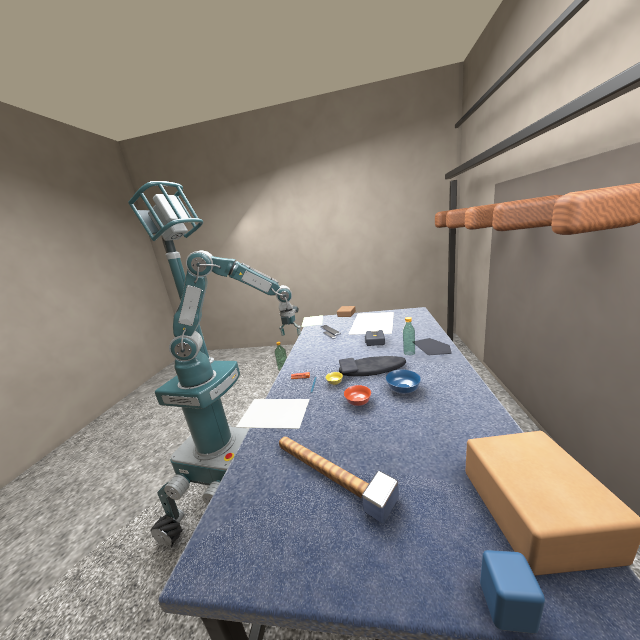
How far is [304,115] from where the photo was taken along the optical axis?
2.718m

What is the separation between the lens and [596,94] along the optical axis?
890 millimetres

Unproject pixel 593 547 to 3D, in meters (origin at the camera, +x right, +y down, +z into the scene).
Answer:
(0.502, 0.417, 0.493)

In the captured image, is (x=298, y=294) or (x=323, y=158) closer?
(x=323, y=158)

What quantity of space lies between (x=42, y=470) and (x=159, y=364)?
149.2cm

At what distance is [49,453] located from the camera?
216.8cm

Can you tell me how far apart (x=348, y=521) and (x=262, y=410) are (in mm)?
574

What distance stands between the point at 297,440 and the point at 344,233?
2.552 m

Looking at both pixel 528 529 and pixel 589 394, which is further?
pixel 589 394

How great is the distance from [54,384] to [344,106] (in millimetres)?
3635

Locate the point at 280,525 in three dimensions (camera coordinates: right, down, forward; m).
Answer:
(-0.100, 0.518, 0.677)

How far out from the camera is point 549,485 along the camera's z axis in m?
0.562

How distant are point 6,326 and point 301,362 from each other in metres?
2.264

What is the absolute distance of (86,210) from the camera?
103.54 inches

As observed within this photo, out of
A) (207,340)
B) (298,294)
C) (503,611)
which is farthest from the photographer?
(207,340)

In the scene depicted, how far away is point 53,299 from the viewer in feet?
7.513

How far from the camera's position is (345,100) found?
2.629 meters

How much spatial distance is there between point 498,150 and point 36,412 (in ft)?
12.142

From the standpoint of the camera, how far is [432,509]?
0.664 metres

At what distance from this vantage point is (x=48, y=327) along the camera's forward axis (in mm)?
2238

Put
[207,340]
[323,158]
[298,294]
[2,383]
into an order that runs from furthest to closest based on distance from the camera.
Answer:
[207,340] > [298,294] > [323,158] > [2,383]

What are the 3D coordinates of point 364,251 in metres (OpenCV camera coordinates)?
(0.511, -0.786, 3.081)

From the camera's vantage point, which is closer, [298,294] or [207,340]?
[298,294]
